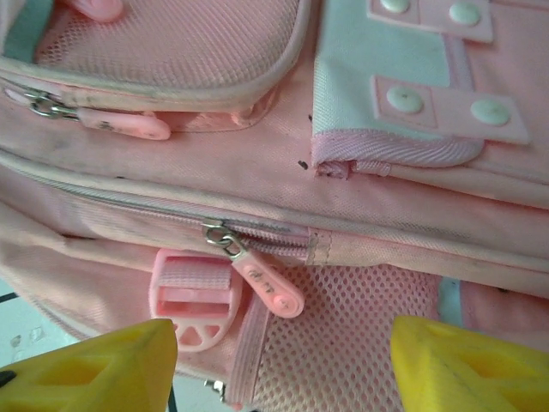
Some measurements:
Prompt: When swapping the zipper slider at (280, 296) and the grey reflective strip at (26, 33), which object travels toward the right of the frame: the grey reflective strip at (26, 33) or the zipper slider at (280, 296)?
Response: the grey reflective strip

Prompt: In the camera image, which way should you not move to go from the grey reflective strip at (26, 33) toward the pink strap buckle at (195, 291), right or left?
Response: left

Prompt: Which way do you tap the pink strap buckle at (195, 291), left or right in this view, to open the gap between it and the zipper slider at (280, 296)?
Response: left

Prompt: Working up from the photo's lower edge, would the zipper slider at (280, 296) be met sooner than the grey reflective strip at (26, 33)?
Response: yes

